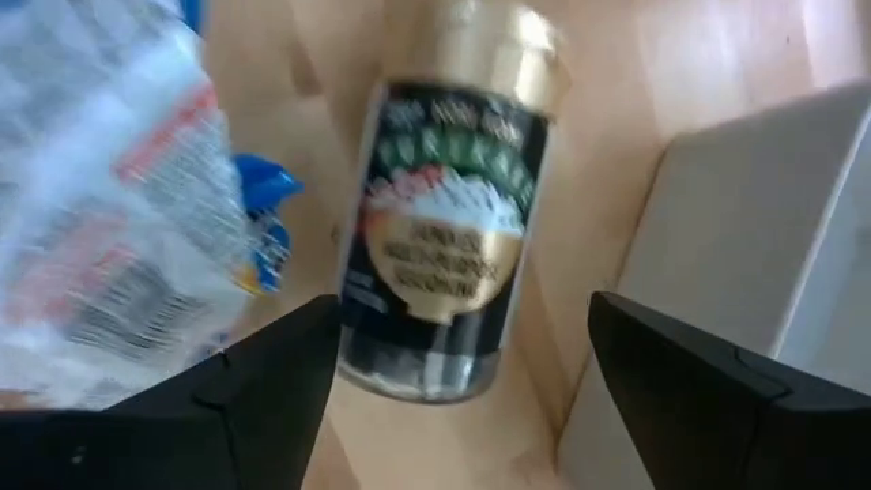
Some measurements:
Taken left-right from the claw, the dark label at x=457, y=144 is located 0.004m left.
The approach-axis offset between the TCP and the dark label is 0.021m.
